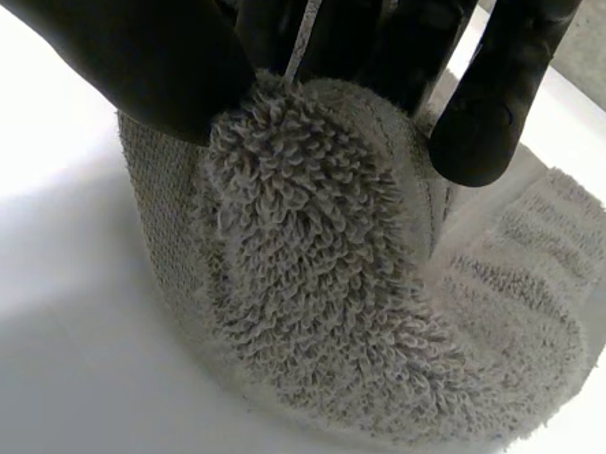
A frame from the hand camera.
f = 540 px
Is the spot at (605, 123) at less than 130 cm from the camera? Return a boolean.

true

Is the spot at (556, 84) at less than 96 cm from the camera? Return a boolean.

true

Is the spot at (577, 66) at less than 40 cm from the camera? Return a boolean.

false

